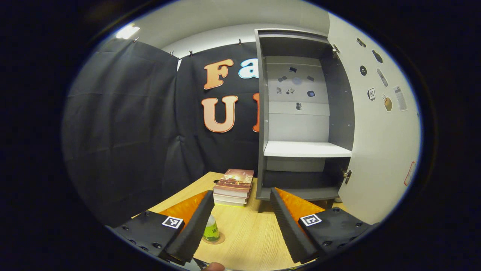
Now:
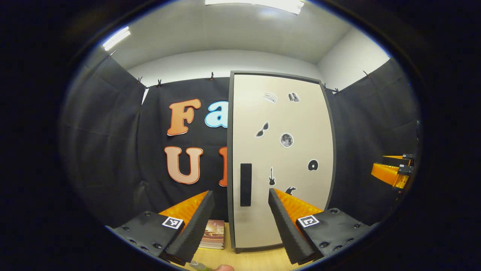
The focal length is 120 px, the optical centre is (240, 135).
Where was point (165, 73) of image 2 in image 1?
[196, 46]
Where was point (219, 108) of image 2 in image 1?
[251, 64]
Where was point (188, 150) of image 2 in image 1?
[224, 99]
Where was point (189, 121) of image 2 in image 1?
[224, 76]
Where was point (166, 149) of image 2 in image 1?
[203, 101]
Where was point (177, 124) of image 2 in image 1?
[212, 79]
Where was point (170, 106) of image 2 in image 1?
[205, 67]
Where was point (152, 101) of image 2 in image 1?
[186, 66]
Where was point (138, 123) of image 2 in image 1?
[175, 85]
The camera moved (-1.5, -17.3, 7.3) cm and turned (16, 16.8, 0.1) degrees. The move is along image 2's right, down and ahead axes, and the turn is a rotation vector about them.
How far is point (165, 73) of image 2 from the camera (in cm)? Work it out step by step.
In image 1: (196, 46)
Lens distortion: too large to triangulate
Depth ≈ 140.8 cm
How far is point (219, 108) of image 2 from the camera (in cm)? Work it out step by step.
In image 1: (251, 64)
Lens distortion: too large to triangulate
Depth ≈ 87.0 cm
